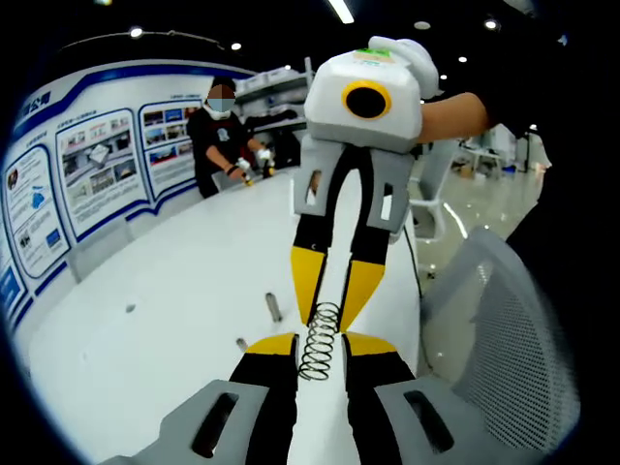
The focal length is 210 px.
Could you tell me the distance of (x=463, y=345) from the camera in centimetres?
20.0

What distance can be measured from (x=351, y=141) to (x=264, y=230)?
543 millimetres

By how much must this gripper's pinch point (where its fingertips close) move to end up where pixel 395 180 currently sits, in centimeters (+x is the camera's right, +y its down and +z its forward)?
(5.1, -9.7, 1.4)

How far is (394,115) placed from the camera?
9.9 cm

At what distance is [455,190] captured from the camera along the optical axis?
3172 mm

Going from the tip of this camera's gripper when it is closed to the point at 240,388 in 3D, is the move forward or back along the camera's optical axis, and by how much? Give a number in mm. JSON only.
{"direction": "back", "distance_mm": 63}

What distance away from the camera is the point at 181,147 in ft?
6.173

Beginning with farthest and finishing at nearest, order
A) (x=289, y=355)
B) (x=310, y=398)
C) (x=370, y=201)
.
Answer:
(x=310, y=398) > (x=370, y=201) > (x=289, y=355)

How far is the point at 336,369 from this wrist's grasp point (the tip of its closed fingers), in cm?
16.1

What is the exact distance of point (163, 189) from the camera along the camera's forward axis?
1778 mm

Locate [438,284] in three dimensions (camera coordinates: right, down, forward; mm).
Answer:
(200, 76, 285)

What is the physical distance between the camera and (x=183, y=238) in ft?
2.174

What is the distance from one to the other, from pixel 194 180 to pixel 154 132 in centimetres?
83.3

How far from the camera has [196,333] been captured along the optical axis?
289mm

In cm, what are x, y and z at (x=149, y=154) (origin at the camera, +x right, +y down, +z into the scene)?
(-175.9, -87.8, 151.6)

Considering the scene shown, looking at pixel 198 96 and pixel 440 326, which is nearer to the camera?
pixel 440 326

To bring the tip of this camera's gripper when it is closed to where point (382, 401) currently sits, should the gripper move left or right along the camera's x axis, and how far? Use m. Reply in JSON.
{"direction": "right", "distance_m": 0.017}

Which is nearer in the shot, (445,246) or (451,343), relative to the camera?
(451,343)

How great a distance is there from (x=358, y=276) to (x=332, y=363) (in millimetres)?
188

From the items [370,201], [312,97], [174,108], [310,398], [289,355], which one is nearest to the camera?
[289,355]

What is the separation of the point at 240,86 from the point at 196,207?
2.149 meters

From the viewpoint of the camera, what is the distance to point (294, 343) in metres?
0.091

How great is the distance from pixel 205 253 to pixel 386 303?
0.501m

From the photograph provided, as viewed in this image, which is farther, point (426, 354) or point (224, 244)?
point (224, 244)

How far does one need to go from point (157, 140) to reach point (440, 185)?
2.570m

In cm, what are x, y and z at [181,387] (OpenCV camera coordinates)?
(-19.7, 22.0, 19.2)

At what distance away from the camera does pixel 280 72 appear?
6.160ft
